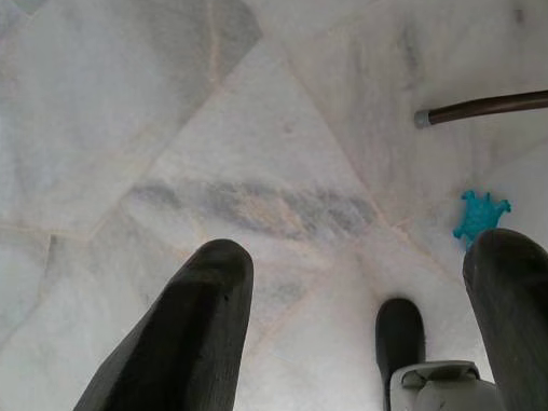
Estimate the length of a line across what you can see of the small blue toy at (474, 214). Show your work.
True span ≈ 7.2 cm
Edges: (454, 235), (490, 199)
Apparent span = √((490 − 454)² + (235 − 199)²) = 51 px
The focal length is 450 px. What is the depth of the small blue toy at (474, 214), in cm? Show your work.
Depth = focal length × true span / apparent span = 450 × 7.2 / 51 = 63.5 cm
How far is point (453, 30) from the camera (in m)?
0.672
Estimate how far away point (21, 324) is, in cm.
71.8
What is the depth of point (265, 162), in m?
0.687
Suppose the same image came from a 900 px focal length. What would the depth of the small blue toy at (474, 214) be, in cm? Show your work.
Depth = focal length × true span / apparent span = 900 × 7.2 / 51 = 127.1 cm
